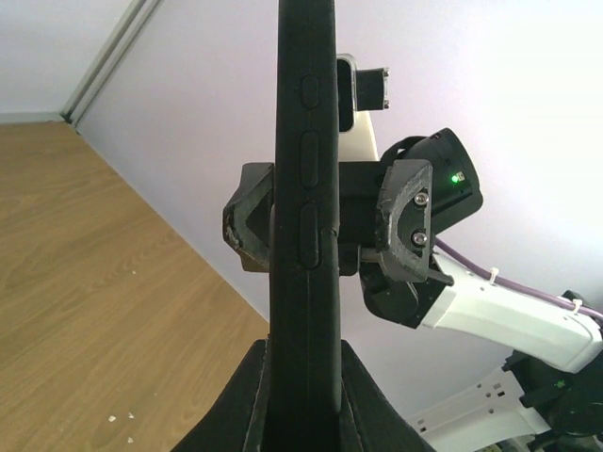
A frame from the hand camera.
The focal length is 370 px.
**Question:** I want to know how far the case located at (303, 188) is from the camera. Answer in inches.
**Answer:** 2.5

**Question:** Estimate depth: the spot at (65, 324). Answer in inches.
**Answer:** 17.3

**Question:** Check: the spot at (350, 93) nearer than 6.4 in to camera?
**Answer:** no

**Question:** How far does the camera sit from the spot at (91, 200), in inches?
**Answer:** 23.8

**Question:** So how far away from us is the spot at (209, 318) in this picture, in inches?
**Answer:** 24.7

